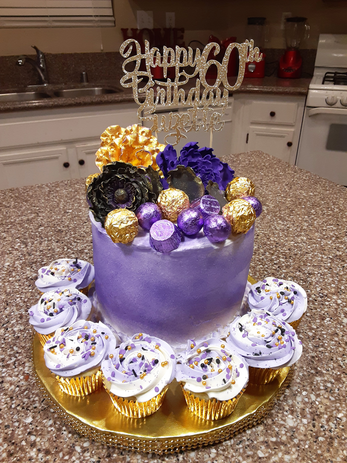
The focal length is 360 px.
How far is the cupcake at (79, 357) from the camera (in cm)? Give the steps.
Edges: (80, 319), (80, 395)
Actual size ~ 7.8 cm
Size in the image = 395 - 319 = 76 px
Depth = focal length * actual size / size in the image = 360 * 7.8 / 76 = 36.9 cm
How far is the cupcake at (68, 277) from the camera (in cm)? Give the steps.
Edges: (35, 281), (94, 276)
Actual size ~ 7.7 cm
Size in the image = sqrt((94 - 35)**2 + (281 - 276)**2) = 59 px
Depth = focal length * actual size / size in the image = 360 * 7.7 / 59 = 47.0 cm
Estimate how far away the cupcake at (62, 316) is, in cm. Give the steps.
Edges: (29, 322), (89, 286)
Actual size ~ 8.0 cm
Size in the image = sqrt((89 - 29)**2 + (322 - 286)**2) = 70 px
Depth = focal length * actual size / size in the image = 360 * 8.0 / 70 = 41.1 cm
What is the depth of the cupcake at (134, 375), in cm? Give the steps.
Edges: (138, 333), (138, 417)
Actual size ~ 8.1 cm
Size in the image = 417 - 333 = 84 px
Depth = focal length * actual size / size in the image = 360 * 8.1 / 84 = 34.7 cm
